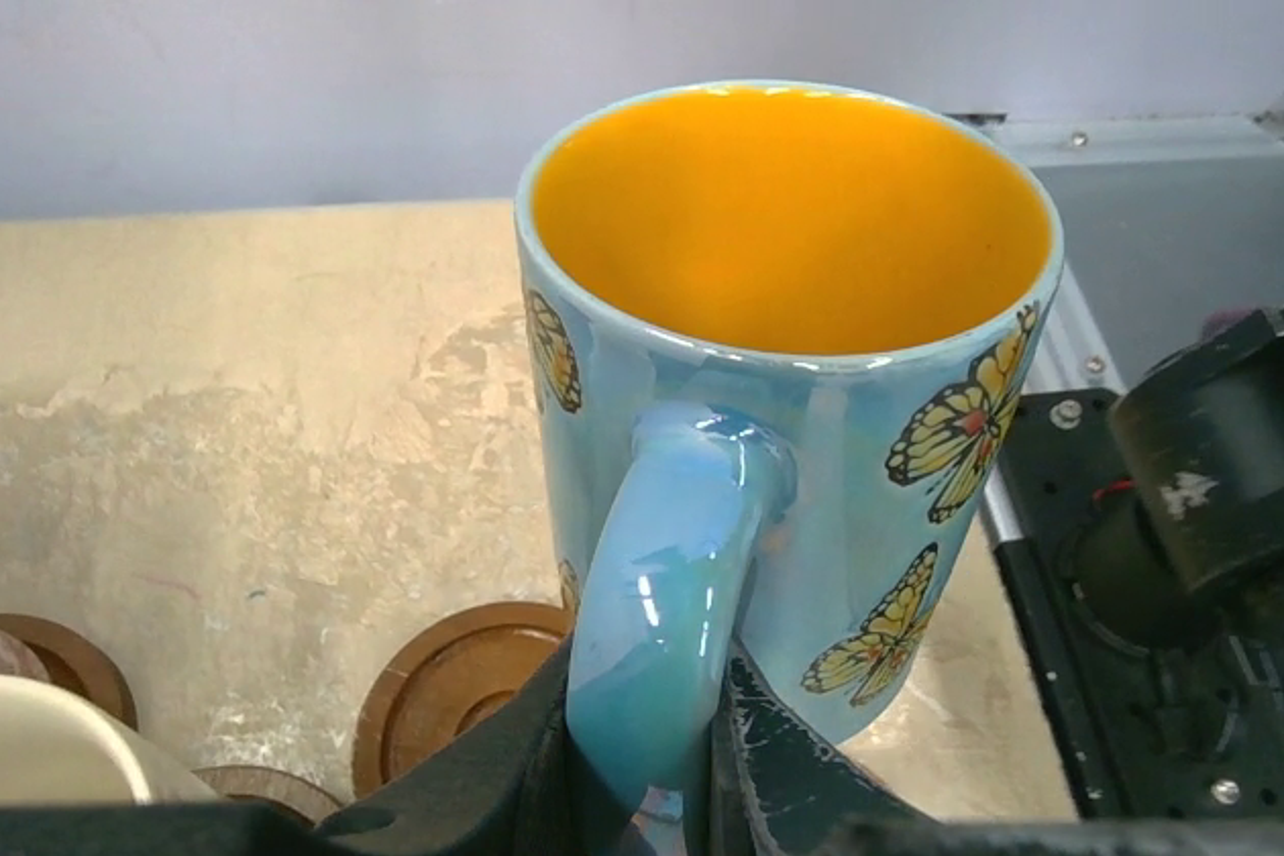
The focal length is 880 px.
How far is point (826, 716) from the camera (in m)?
0.17
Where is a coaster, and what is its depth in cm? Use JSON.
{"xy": [56, 651], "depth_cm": 31.4}
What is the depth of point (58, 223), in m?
0.42
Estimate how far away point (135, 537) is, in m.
0.35
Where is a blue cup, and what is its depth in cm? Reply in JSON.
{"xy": [793, 243], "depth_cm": 17.8}
